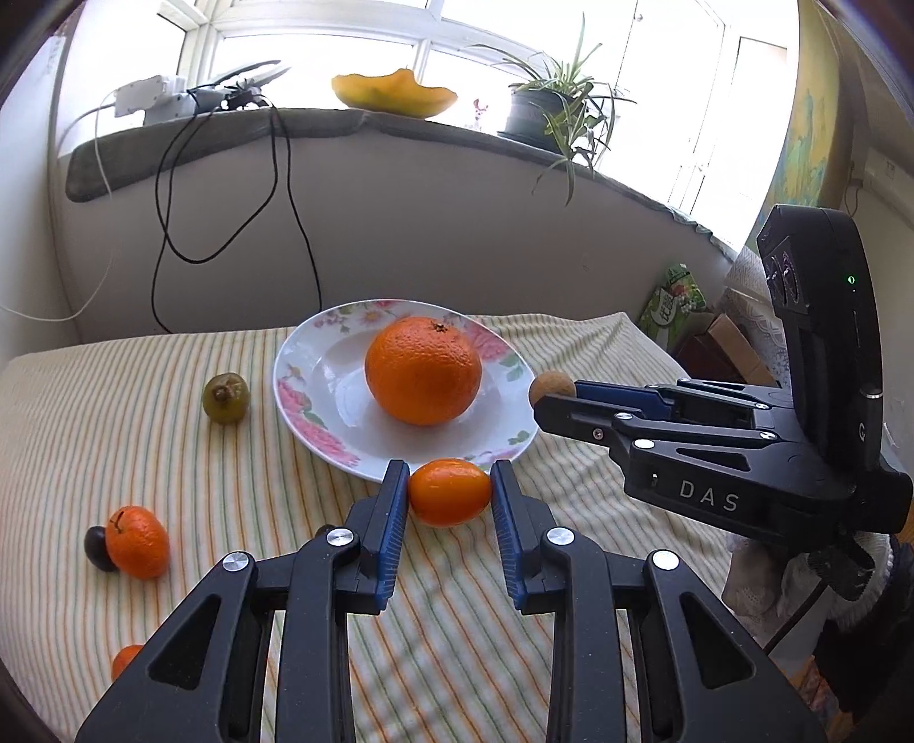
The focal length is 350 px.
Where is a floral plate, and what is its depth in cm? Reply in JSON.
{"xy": [325, 400], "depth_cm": 21.3}
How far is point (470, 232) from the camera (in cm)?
49.2
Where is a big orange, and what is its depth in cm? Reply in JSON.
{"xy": [423, 370], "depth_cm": 19.4}
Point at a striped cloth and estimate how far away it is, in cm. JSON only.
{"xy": [468, 674], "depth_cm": 11.8}
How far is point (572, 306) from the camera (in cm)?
68.0
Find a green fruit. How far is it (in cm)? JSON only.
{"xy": [227, 395], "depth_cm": 18.1}
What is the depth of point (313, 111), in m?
0.300
